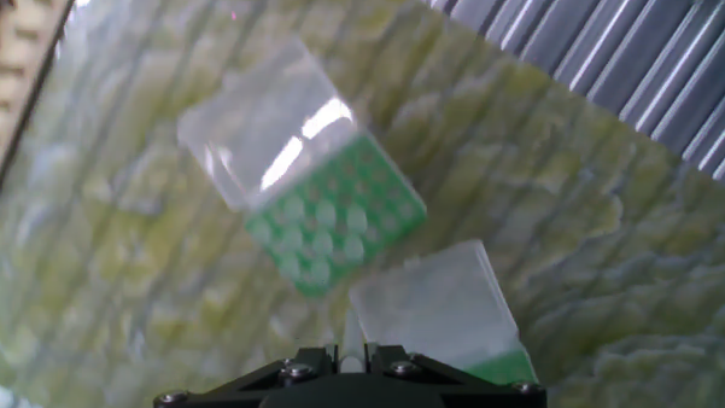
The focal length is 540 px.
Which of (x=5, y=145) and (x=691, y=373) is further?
(x=691, y=373)

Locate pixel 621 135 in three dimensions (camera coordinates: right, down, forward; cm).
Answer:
(25.5, -6.7, 54.0)

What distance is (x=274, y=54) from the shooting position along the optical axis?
523 millimetres

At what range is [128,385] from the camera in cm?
61.2

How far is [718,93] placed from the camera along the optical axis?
0.533m

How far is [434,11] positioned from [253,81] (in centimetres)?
18.5

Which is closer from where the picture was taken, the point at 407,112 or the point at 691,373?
the point at 407,112

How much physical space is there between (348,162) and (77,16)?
315 millimetres

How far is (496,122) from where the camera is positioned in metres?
0.537

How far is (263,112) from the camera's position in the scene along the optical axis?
53.5 centimetres

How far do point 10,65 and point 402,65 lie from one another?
0.372 m

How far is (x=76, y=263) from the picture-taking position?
57.7cm

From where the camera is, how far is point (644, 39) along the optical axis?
522 mm

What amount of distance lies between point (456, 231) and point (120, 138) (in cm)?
35.2

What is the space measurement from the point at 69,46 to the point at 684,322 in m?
0.688

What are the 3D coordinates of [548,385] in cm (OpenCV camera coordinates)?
(20.6, 20.2, 60.9)

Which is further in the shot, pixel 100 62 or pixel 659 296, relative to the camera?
pixel 659 296

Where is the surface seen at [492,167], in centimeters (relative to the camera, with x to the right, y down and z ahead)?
(13.1, -3.7, 54.8)

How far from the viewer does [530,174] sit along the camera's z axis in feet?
1.804

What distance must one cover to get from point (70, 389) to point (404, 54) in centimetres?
51.6

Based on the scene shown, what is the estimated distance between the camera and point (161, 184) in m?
0.555
